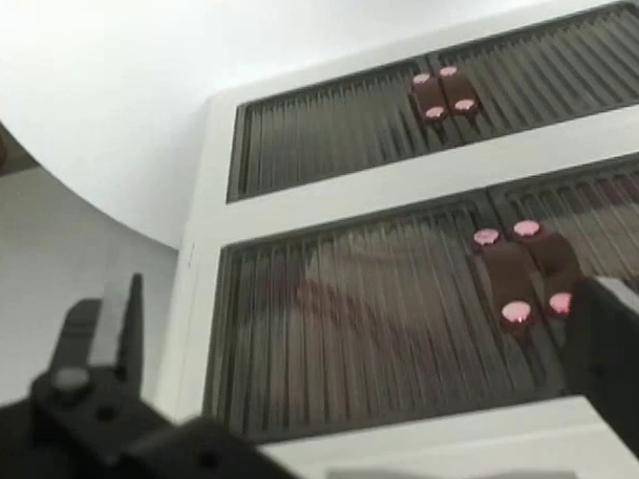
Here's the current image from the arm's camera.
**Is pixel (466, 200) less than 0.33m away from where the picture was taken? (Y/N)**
N.

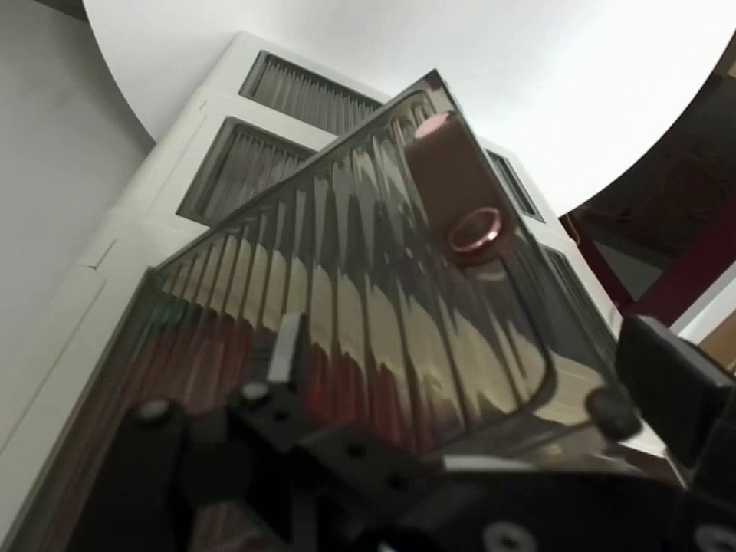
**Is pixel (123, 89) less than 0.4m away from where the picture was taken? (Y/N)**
N.

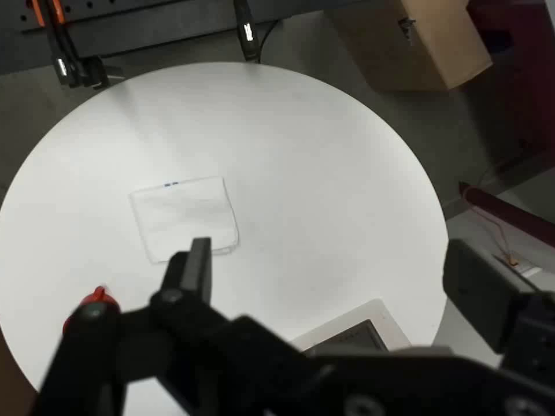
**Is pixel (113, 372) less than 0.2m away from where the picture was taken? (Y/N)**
Y.

